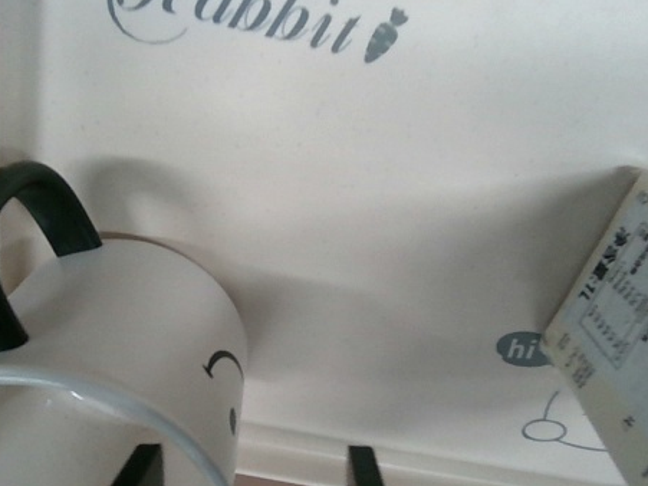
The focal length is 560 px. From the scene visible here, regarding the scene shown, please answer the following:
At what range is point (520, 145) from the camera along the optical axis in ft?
0.612

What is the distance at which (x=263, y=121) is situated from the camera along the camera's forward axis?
0.180 m

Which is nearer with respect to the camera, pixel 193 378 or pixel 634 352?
pixel 193 378

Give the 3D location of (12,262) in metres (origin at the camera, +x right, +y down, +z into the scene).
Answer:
(-0.112, 0.007, 0.192)

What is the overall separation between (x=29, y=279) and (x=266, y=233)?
0.257 feet

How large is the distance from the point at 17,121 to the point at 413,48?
0.411ft

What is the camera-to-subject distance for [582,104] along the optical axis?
0.182 metres

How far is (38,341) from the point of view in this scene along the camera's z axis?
0.127 metres

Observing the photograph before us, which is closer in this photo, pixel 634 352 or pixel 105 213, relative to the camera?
pixel 634 352

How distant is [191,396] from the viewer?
0.135 m

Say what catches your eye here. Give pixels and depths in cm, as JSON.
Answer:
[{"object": "tray", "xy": [398, 219], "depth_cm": 19.5}, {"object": "cup", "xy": [141, 350], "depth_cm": 13.7}]

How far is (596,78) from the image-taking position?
17.9 cm

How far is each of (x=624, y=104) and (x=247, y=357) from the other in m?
0.155

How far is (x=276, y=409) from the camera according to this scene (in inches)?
8.96

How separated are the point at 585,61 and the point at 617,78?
0.012 meters

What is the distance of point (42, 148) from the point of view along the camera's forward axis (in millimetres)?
179

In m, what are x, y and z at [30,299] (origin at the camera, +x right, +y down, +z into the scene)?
(-0.082, 0.016, 0.150)

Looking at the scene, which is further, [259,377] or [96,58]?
[259,377]
